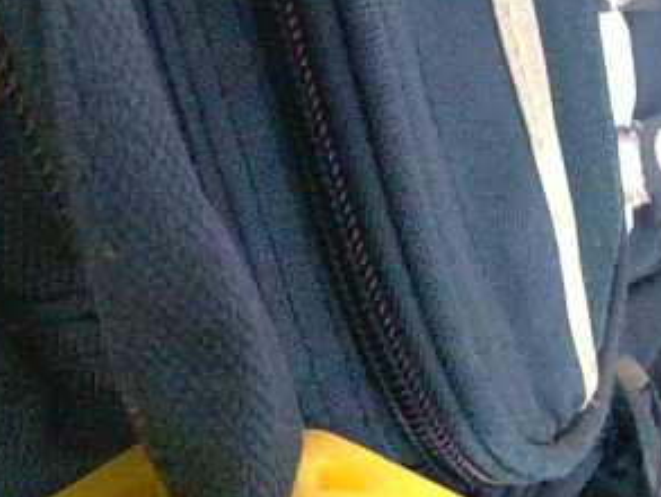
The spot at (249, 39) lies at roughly 9.4 cm from the camera.
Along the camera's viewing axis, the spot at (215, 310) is 6.8 cm out.
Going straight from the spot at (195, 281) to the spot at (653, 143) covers 25.9 cm.
